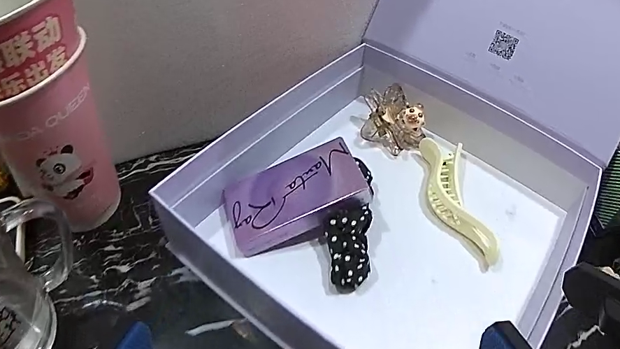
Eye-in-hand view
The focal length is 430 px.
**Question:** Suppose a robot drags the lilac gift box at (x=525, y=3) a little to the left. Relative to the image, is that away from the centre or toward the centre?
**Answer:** Toward the centre

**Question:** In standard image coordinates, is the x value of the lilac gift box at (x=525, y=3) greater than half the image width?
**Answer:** Yes

